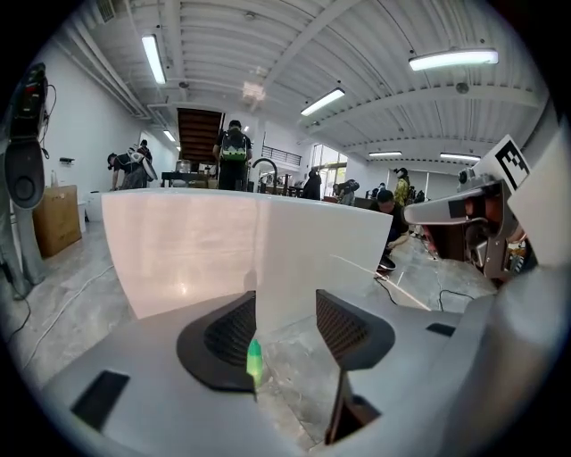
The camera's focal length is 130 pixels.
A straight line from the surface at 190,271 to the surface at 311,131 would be 459.7 cm long.
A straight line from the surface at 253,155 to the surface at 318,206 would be 358.2 cm long.
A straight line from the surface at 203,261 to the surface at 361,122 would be 438.9 cm long.
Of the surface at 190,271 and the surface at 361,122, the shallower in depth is the surface at 190,271.
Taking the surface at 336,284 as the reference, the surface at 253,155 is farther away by 269.5 cm.
